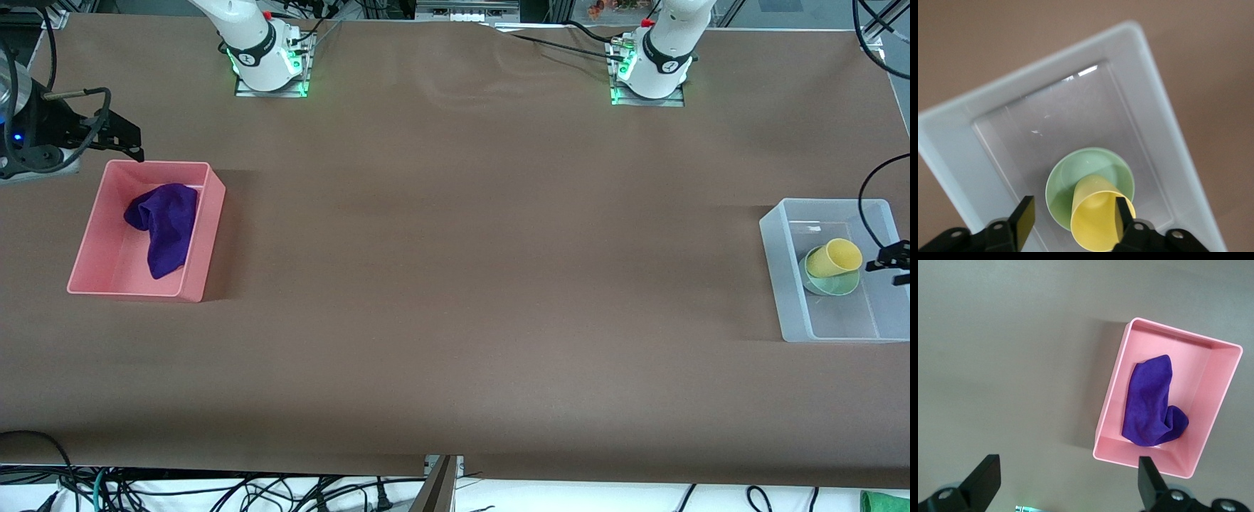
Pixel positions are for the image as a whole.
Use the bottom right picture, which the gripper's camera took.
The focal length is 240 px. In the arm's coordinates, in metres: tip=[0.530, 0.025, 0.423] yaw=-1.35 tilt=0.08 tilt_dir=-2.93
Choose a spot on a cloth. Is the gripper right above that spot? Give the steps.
Cloth: pixel (1149, 405)
Going straight down, the gripper lands at: (1081, 365)
Offset right in the picture ≈ 0.166 m
Offset up in the picture ≈ -0.097 m
Picture right, in the arm's axes = (cos(yaw), sin(yaw)) = (cos(-1.35), sin(-1.35)) = (0.219, -0.976)
Picture up, in the arm's axes = (-sin(yaw), cos(yaw)) = (0.976, 0.219)
Move = offset right × picture right + offset up × picture up = 0.166 × (0.219, -0.976) + (-0.097) × (0.976, 0.219) = (-0.058, -0.183) m
New position = tip + move = (0.530, 0.025) + (-0.058, -0.183) = (0.472, -0.158) m
Length of the move = √((-0.058)² + (-0.183)²) = 0.192 m
Lined up (within 0.02 m)? 0.192 ≥ 0.02, so no
